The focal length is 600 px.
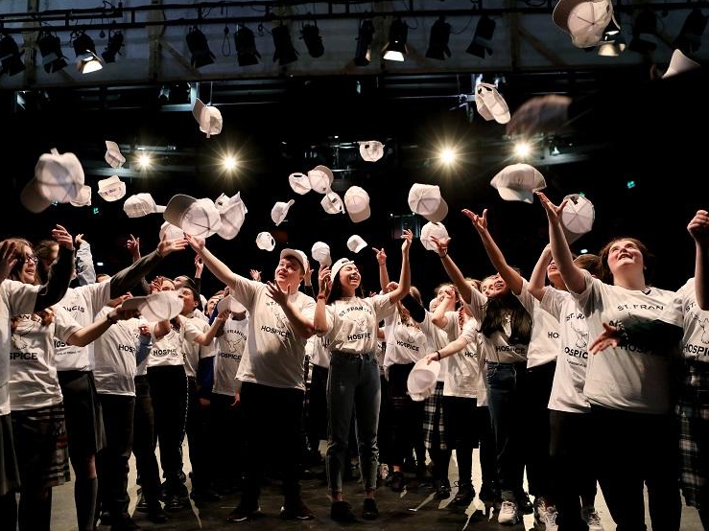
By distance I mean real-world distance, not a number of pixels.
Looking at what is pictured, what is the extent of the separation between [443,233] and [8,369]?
2871mm

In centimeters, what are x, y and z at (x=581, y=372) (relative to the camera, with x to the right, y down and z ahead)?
(118, 56, 314)

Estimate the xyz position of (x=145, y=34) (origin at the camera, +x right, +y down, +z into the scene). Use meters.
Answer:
(-2.58, -2.86, 7.28)

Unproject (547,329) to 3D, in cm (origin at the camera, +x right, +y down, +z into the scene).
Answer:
(120, 40, 378)

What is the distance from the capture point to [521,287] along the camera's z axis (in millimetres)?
3465

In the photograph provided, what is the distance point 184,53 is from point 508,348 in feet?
18.0

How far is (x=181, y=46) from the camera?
23.8ft

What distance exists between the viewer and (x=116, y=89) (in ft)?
27.4

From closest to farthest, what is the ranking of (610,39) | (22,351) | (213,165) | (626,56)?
(22,351), (610,39), (626,56), (213,165)

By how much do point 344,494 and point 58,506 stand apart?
84.9 inches

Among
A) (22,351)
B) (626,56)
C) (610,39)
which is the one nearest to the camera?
(22,351)

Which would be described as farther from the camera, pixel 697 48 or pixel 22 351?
pixel 697 48

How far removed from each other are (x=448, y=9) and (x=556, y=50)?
1371mm

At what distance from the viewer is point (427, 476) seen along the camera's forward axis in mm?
5564

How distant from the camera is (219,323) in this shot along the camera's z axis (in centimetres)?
472

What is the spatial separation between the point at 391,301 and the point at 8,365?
2.52 metres

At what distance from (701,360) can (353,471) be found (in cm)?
386

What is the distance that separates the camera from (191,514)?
13.6ft

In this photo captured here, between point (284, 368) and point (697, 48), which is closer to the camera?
point (284, 368)

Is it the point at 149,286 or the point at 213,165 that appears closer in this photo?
the point at 149,286

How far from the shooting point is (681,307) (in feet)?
8.89

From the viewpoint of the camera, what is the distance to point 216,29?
7.36 meters

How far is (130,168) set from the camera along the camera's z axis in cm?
1003
